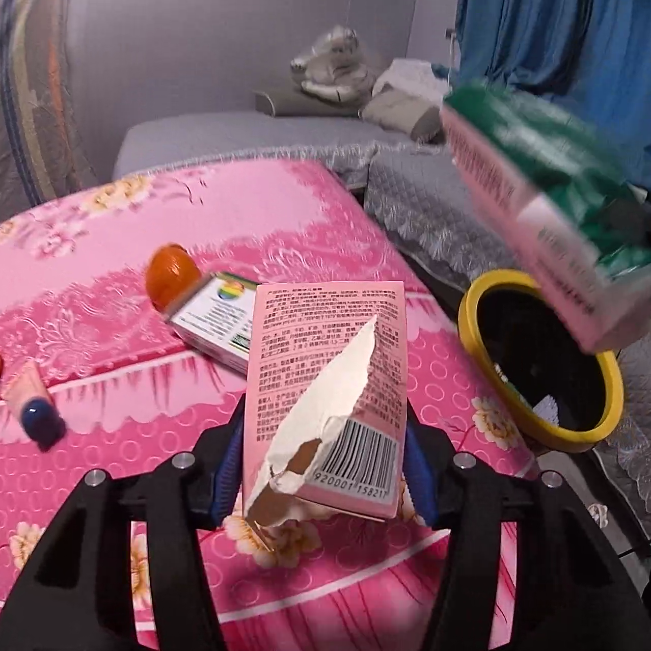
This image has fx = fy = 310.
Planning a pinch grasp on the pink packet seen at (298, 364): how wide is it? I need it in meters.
0.052
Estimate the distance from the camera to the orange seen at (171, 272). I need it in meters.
0.238
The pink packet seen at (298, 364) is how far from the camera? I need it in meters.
0.102
